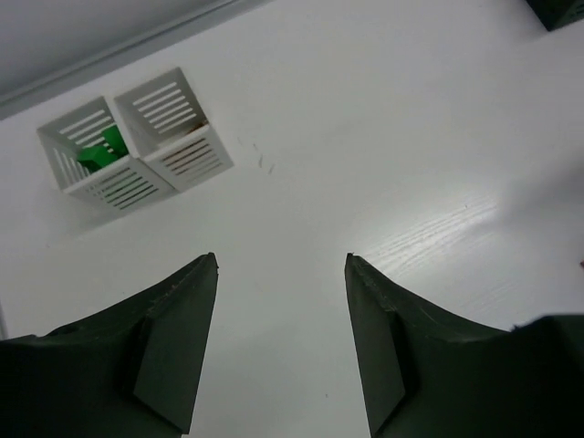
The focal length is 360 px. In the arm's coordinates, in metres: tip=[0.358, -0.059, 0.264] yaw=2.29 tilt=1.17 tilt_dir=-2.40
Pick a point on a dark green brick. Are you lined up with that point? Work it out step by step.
Dark green brick: pixel (103, 151)
Where the gripper would land, going straight down: (305, 304)
Error right in the picture ≈ -0.218 m
Error up in the picture ≈ 0.166 m
Picture right, in the arm's axes = (cos(yaw), sin(yaw)) = (cos(2.29), sin(2.29)) = (-0.659, 0.752)
Picture up, in the arm's axes = (-sin(yaw), cos(yaw)) = (-0.752, -0.659)
Move = error right · picture right + error up · picture up = -0.218 · (-0.659, 0.752) + 0.166 · (-0.752, -0.659) = (0.019, -0.273) m
Goal = tip + move = (0.358, -0.059) + (0.019, -0.273) = (0.377, -0.332) m
Length of the move = √(0.019² + (-0.273)²) = 0.274 m
Lined up (within 0.02 m)? 0.274 ≥ 0.02, so no
